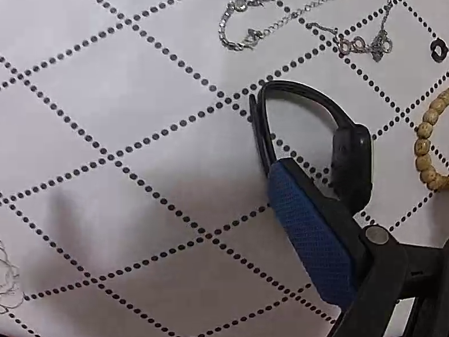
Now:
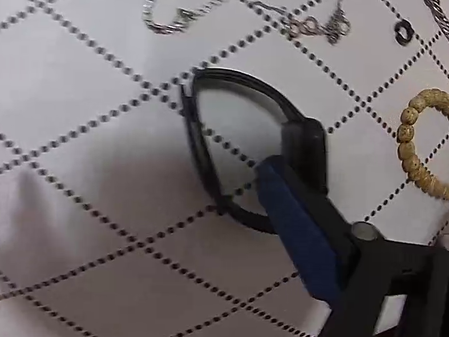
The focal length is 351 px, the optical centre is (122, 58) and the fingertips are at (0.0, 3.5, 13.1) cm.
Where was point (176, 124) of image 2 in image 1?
[245, 129]
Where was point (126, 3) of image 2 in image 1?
[203, 23]
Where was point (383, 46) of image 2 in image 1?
[420, 63]
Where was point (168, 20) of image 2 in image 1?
[239, 38]
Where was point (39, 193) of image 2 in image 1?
[120, 189]
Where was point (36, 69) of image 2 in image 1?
[123, 78]
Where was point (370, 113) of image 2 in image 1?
[408, 123]
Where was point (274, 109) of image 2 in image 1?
[327, 117]
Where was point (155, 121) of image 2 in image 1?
[227, 126]
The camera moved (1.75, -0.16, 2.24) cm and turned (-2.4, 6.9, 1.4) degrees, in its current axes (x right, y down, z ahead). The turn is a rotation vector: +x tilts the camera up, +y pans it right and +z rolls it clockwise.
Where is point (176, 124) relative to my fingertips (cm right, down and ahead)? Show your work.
Match in image 1: (245, 129)
Lens distortion: too large to triangulate
Estimated depth ≈ 14.7 cm
Right of the camera = (x - centre x) * depth / focal length = (176 - 122) * 14.7 / 351 = 2.3 cm
Down from the camera = (y - centre y) * depth / focal length = (124 - 58) * 14.7 / 351 = 2.8 cm
From the fingertips = (right, down, depth) - fingertips = (2.3, 2.8, 14.7) - (0.0, 3.5, 13.1) = (2.3, -0.7, 1.6) cm
If I closed now, would that point be between the fingertips? no
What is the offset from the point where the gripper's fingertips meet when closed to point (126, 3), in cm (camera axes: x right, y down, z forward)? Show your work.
Match in image 1: (203, 23)
Lens distortion: small
Without the rotation = (203, 23) rotated by (2.4, -6.9, -1.4) degrees = (159, 7)
Parallax in x = 159 - 126 = 33 px
Pixels from centre = 159 - 122 = 37 px
Depth = (focal length * move right - pixels from centre * move ahead) / parallax = (351 * 1.75 - 37 * 2.24) / 33 = (614.25 - 82.88) / 33 = 531.37 / 33 = 16.1 cm
Right of the camera = (x - centre x) * depth / focal length = (126 - 122) * 16.1 / 351 = 0.2 cm
Down from the camera = (y - centre y) * depth / focal length = (3 - 58) * 16.1 / 351 = -2.5 cm
From the fingertips = (right, down, depth) - fingertips = (0.2, -2.5, 16.1) - (0.0, 3.5, 13.1) = (0.2, -6.0, 3.0) cm
If I closed now, would that point be between the fingertips? no
